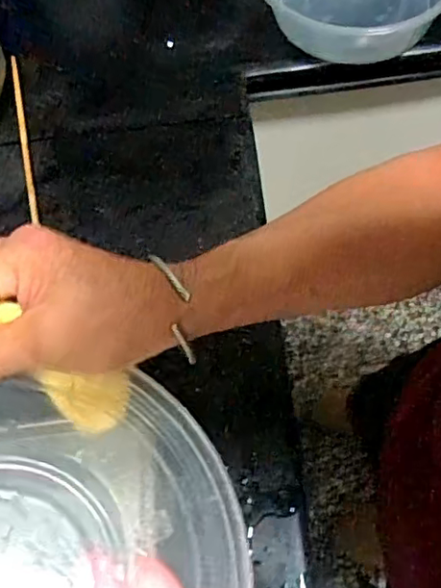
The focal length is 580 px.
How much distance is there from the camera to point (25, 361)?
28.3 cm

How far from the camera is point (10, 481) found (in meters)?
0.304

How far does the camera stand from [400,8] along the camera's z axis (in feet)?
2.055

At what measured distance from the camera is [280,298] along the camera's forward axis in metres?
0.324

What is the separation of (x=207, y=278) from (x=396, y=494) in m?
0.268

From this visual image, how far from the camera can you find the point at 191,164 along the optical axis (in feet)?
1.994

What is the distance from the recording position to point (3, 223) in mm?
628

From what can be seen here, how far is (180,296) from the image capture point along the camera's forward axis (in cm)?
29.4

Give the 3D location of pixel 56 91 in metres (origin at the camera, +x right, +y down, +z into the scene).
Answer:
(-0.181, -0.229, 0.647)

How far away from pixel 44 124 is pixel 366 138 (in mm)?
450

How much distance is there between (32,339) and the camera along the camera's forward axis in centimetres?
27.9

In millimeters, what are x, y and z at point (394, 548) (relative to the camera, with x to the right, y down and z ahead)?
(130, 184, 435)

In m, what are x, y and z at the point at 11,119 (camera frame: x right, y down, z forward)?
(-0.224, -0.192, 0.633)

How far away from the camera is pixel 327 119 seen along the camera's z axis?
78.2 centimetres
